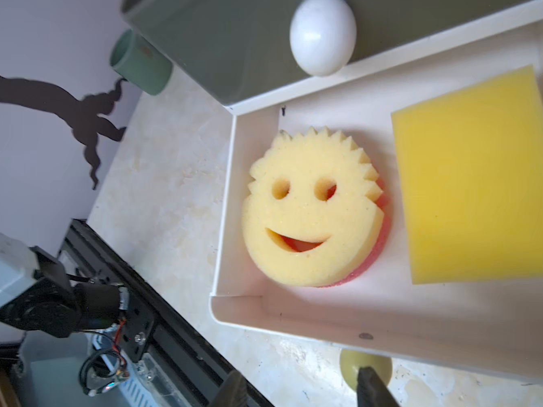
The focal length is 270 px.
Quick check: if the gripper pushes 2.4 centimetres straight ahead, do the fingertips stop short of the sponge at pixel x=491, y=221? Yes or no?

yes

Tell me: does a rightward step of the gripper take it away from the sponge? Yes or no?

no

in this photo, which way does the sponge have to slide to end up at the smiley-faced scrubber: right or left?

left

